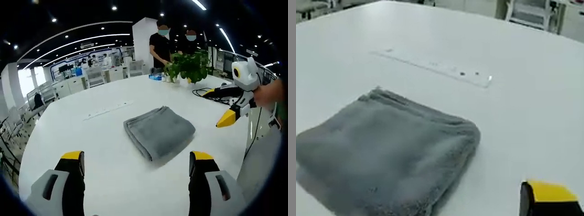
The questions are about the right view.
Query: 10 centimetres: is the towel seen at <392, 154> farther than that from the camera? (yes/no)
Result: Yes.
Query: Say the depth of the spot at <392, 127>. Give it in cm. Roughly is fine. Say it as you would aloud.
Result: Twenty-eight centimetres.
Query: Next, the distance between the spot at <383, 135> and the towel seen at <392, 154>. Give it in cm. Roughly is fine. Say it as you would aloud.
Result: Three centimetres.
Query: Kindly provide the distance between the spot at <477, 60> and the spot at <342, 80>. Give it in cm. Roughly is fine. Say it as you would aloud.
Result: Thirty-two centimetres.
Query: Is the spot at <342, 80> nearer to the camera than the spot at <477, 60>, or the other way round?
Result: The spot at <342, 80>.
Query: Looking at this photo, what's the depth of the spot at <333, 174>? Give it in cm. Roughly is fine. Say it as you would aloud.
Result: Twenty-two centimetres.
